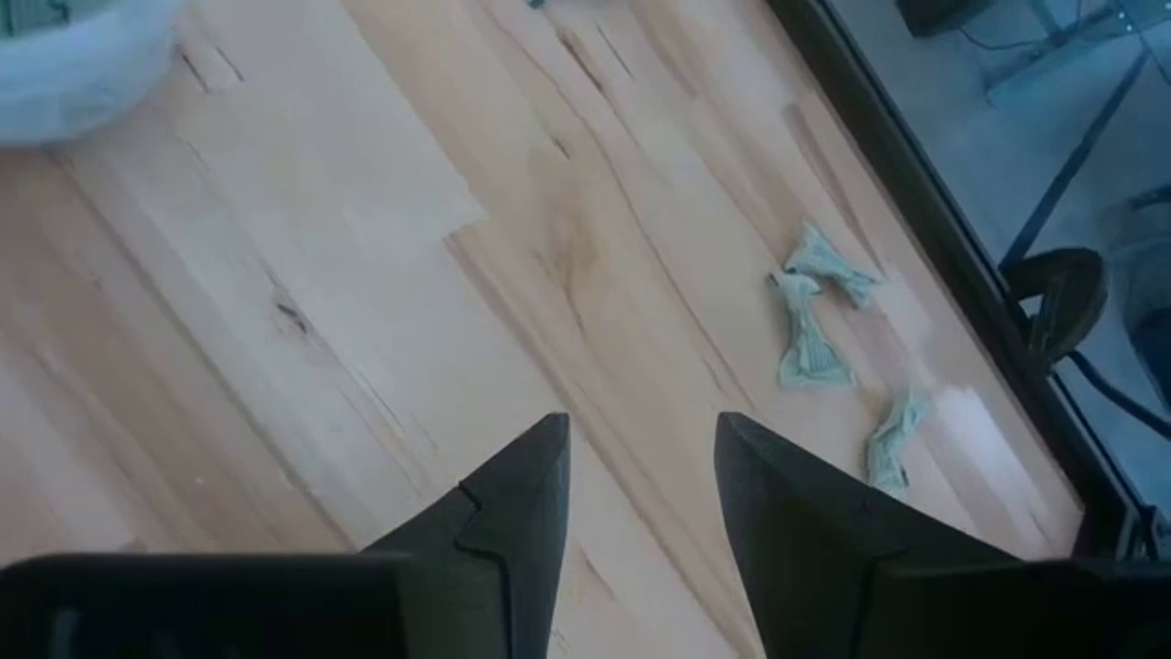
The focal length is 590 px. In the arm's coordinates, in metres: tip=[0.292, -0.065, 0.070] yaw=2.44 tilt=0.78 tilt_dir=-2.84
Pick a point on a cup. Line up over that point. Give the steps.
Cup: at (74, 83)
Going straight down, the gripper lands at: (487, 460)
Error right in the picture: about -0.106 m
Error up in the picture: about 0.069 m
Picture right, in the arm's axes = (cos(yaw), sin(yaw)) = (cos(2.44), sin(2.44)) = (-0.764, 0.645)
Picture up, in the arm's axes = (-sin(yaw), cos(yaw)) = (-0.645, -0.764)
Move = error right * picture right + error up * picture up = -0.106 * (-0.764, 0.645) + 0.069 * (-0.645, -0.764) = (0.036, -0.121) m
Target = tip + move = (0.292, -0.065) + (0.036, -0.121) = (0.328, -0.186) m
Distance to move = sqrt(0.036^2 + (-0.121)^2) = 0.126 m
Lined up already (within 0.02 m)? 0.126 >= 0.02, so no
